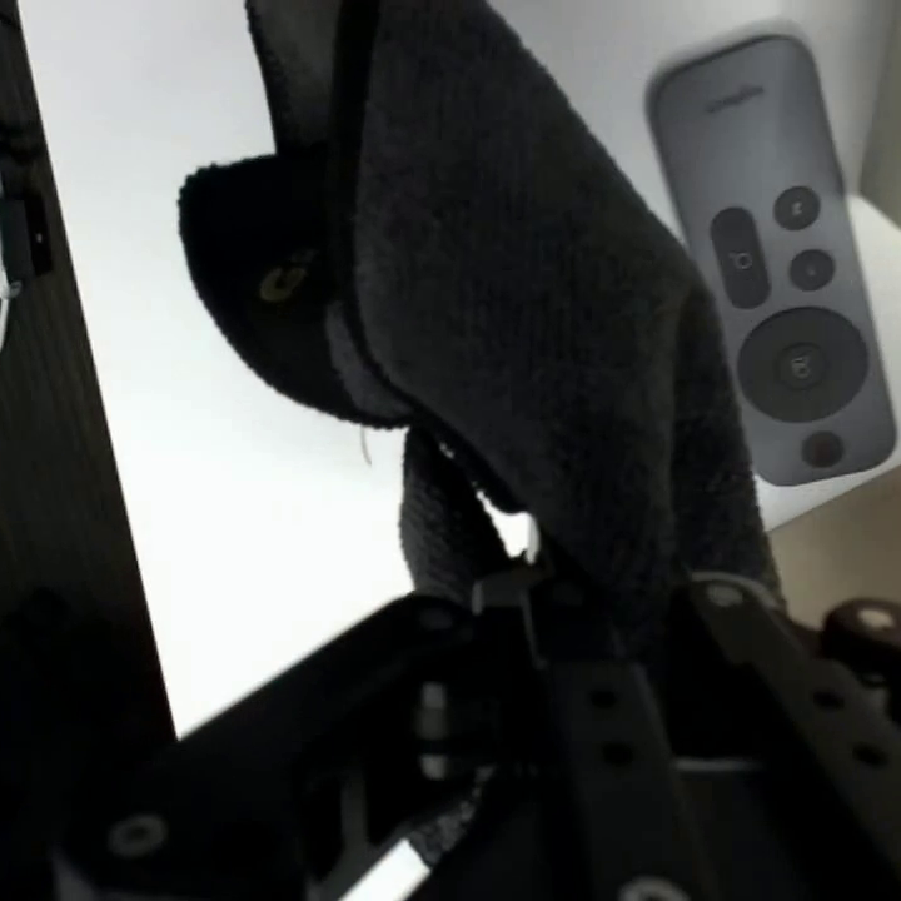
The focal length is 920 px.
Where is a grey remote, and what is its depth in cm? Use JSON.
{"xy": [737, 104], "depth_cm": 26.8}
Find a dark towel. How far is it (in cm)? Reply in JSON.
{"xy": [447, 279], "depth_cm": 14.9}
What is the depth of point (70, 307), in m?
1.24
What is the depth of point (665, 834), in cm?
7.5
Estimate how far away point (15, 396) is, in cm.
133.1
